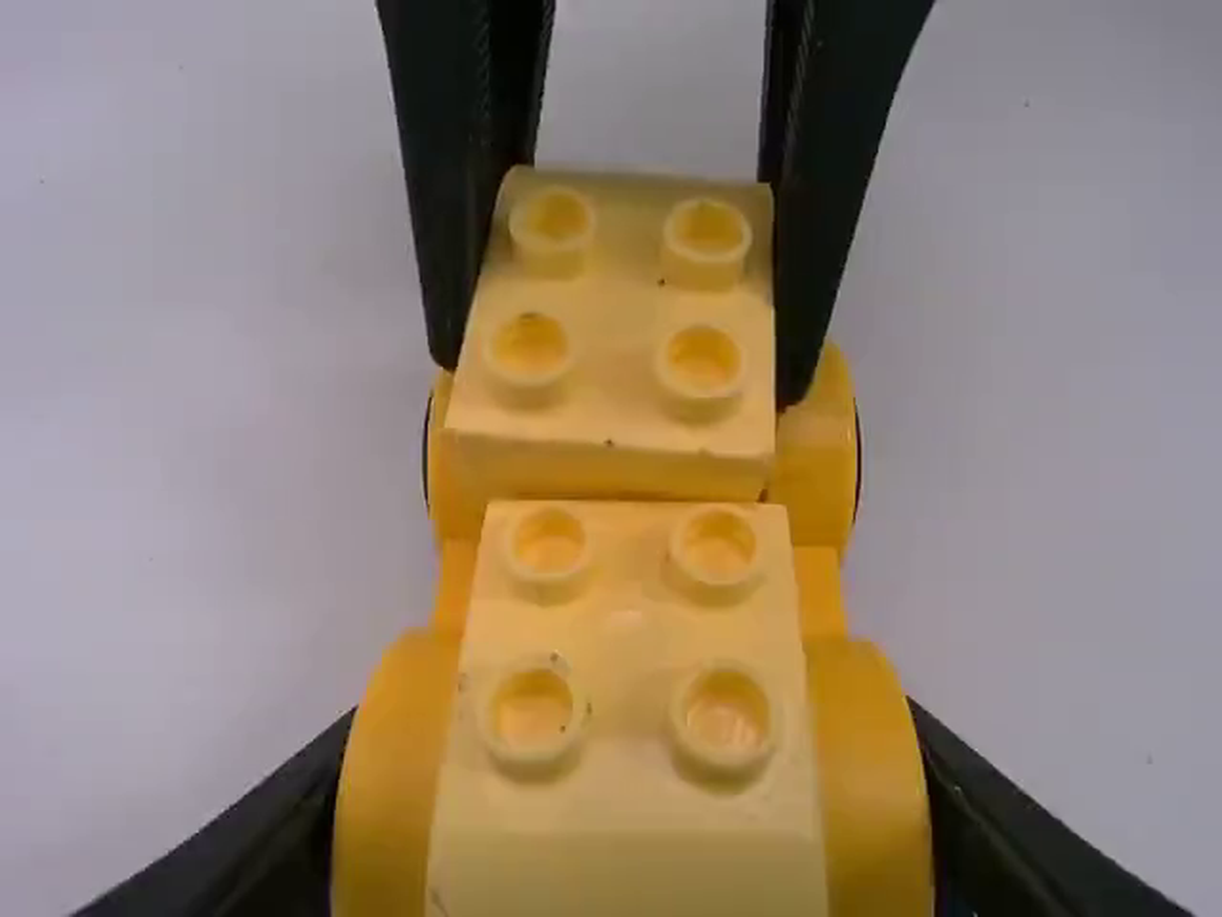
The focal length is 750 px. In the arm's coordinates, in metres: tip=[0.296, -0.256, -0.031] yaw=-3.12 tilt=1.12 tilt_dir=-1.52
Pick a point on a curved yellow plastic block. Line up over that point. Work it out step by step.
Curved yellow plastic block: at (812, 482)
Spot straight below the gripper: (631, 736)
Gap right in the image: about 0.024 m
Gap up in the image: about 0.024 m
Image right, in the arm's axes = (cos(yaw), sin(yaw)) = (cos(-3.12), sin(-3.12)) = (-1.000, -0.022)
Image up, in the arm's axes = (-sin(yaw), cos(yaw)) = (0.022, -1.000)
Move = gap right * image right + gap up * image up = 0.024 * (-1.000, -0.022) + 0.024 * (0.022, -1.000) = (-0.023, -0.025) m
Target = tip + move = (0.296, -0.256) + (-0.023, -0.025) = (0.273, -0.281) m
Length of the move = sqrt((-0.023)^2 + (-0.025)^2) = 0.034 m
Lined up already (within 0.02 m)? 0.034 >= 0.02, so no
